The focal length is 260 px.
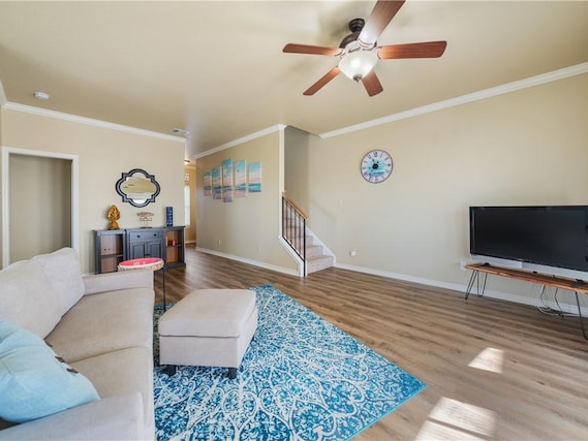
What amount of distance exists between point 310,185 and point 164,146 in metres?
3.15

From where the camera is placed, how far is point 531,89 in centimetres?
315

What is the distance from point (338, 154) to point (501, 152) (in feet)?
8.80

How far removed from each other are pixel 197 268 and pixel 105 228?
174 centimetres

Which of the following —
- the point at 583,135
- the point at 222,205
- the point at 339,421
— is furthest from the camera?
the point at 222,205

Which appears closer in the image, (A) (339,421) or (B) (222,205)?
(A) (339,421)

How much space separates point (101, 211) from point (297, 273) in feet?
11.8

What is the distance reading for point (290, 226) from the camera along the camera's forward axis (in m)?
5.62

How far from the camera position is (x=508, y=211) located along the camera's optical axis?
3104mm

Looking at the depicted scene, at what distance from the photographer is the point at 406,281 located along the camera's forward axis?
4258 mm

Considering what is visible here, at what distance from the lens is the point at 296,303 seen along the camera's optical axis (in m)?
3.32

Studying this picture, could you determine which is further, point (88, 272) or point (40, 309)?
point (88, 272)

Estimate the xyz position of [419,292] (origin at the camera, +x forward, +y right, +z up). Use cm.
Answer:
(369, 178, -103)

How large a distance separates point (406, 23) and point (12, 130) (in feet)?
17.2

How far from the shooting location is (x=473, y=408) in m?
1.59

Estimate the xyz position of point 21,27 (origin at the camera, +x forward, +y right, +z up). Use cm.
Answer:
(220, -231, 163)

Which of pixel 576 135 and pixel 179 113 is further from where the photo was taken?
pixel 179 113

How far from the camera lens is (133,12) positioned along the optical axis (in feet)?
6.71

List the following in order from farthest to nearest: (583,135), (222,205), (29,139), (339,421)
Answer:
(222,205) → (29,139) → (583,135) → (339,421)

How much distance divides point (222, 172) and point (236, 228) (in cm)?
147

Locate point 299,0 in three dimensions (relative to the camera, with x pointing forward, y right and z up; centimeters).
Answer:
(193, 4, 164)

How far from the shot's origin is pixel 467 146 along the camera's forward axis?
3.66 m

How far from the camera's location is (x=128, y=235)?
4.58 metres
